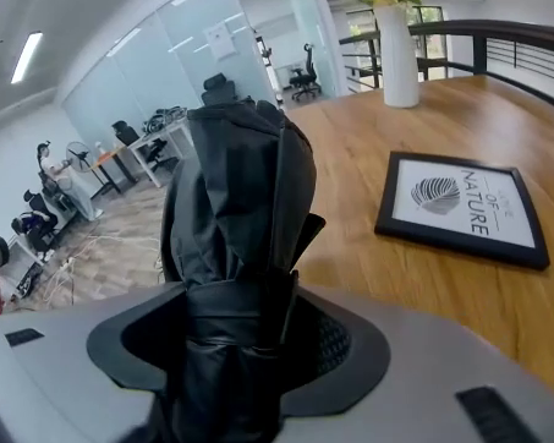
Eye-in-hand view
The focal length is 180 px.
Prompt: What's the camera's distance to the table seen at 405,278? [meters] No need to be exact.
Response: Close to 0.17 meters.

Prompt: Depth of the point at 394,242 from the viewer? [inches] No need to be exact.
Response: It's 8 inches away.

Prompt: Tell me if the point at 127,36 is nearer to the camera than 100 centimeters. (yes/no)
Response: No.

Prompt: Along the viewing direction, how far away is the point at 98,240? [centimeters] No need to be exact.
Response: Its depth is about 189 centimeters.

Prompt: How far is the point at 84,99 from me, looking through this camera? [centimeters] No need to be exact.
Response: The depth is 193 centimeters.

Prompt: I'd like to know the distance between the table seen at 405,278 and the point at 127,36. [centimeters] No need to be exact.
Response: Just about 381 centimeters.

